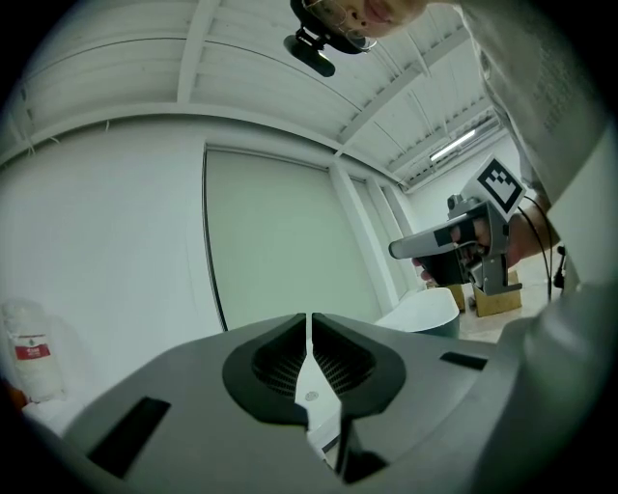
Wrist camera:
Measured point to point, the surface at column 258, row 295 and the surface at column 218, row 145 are 1.4m apart.
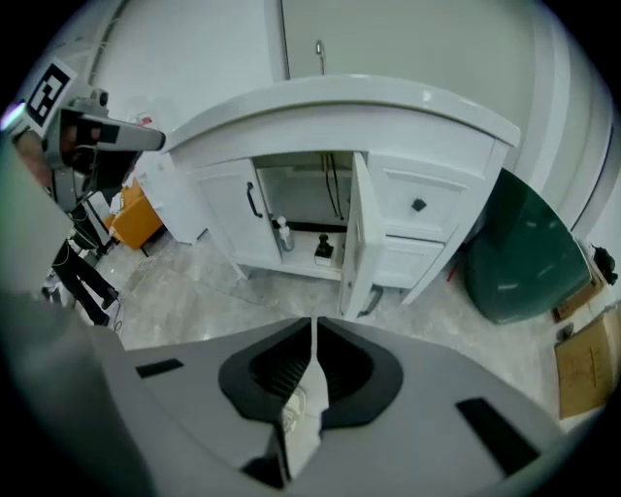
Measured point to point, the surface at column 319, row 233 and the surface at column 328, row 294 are 0.3m apart.
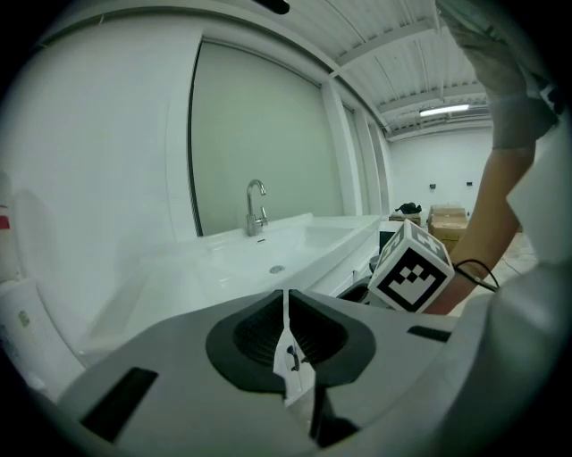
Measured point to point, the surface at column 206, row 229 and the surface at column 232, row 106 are 0.9m apart.
